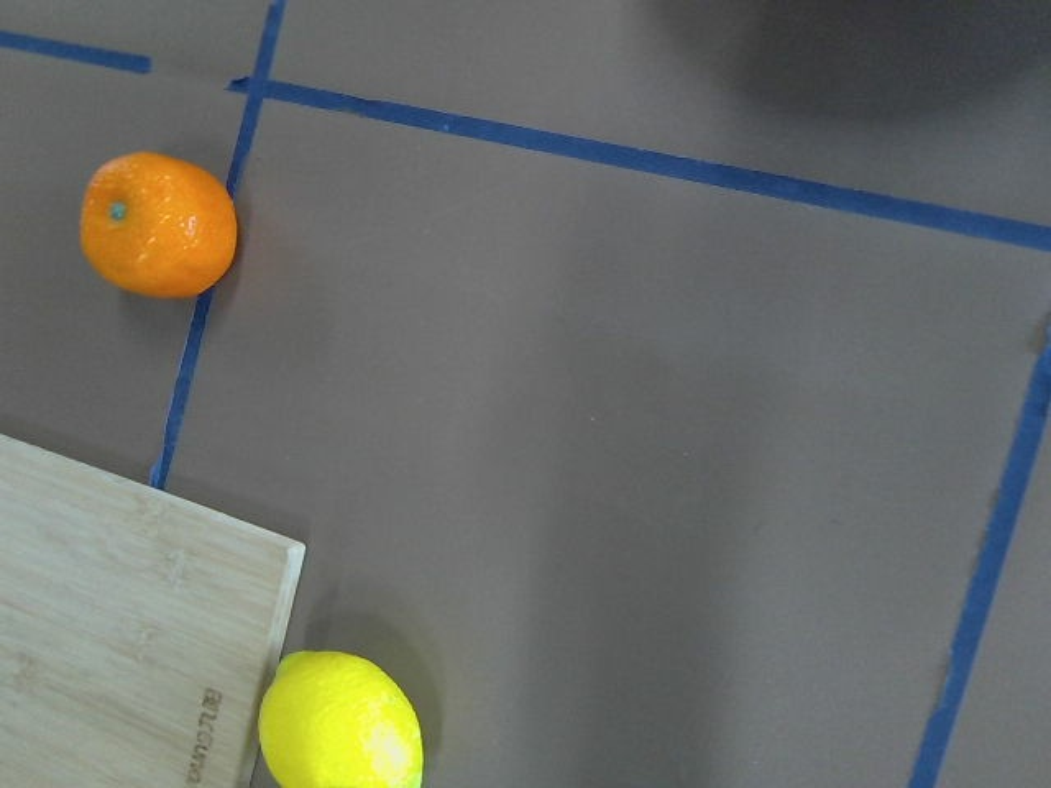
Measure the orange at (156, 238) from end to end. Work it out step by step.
Actual span ≈ 7.0 cm
Opposite edges: (145, 296), (173, 157)
Span in the image = √((173 - 145)² + (296 - 157)²) = 142 px
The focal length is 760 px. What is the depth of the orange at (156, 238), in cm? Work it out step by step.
Distance from the camera = focal length × actual span / span in the image = 760 × 7.0 / 142 = 37.5 cm
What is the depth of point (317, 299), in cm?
40.3
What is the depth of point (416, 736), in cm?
36.3
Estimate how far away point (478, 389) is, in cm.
38.0
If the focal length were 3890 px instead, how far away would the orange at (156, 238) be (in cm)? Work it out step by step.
Distance from the camera = focal length × actual span / span in the image = 3890 × 7.0 / 142 = 191.8 cm
